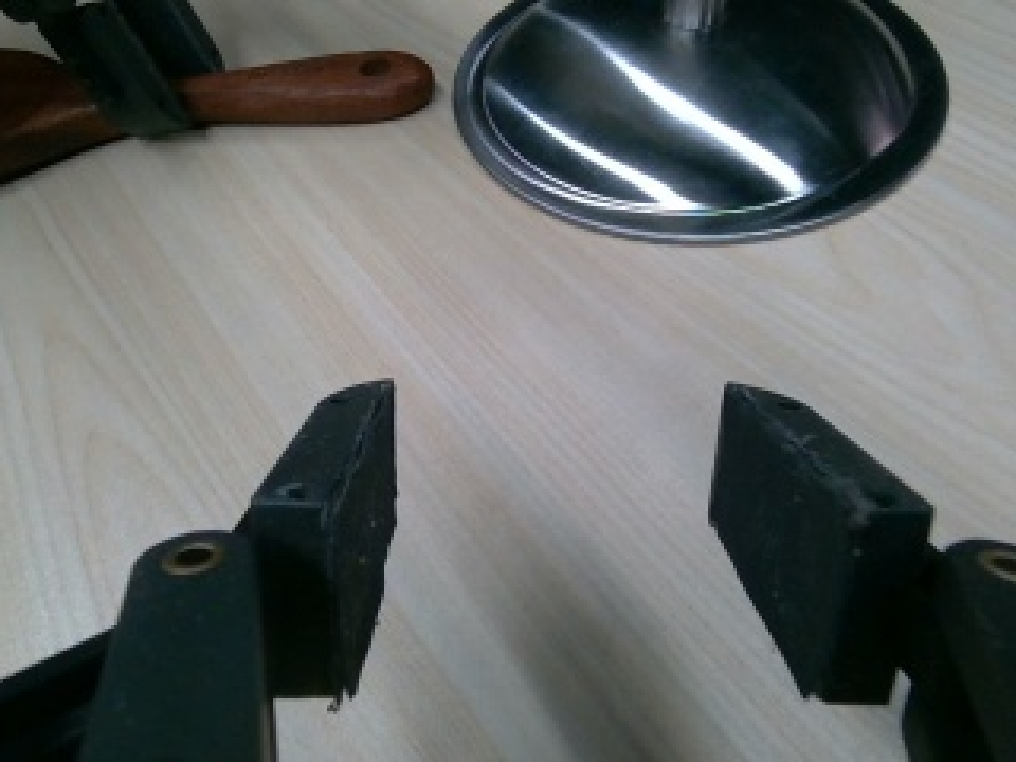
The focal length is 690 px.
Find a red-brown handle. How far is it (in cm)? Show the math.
Location: (347, 87)
Opposite edges: (187, 102), (433, 81)
Size in the image = √((433 − 187)² + (102 − 81)²) = 247 px
Actual size ≈ 8.0 cm
Distance = focal length × actual size / size in the image = 690 × 8.0 / 247 = 22.3 cm
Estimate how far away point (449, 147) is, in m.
0.210
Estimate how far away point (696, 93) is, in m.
0.197
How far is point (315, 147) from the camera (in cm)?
21.7
